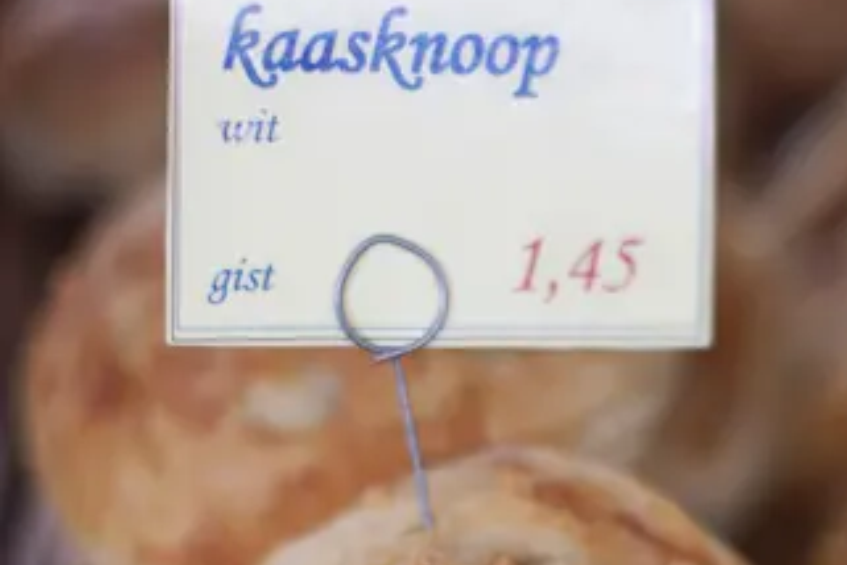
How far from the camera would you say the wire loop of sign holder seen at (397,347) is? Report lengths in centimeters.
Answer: 34.1 cm
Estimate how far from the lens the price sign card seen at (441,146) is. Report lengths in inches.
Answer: 13.4 in
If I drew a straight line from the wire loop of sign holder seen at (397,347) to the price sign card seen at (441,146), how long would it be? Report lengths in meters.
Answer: 0.028 m
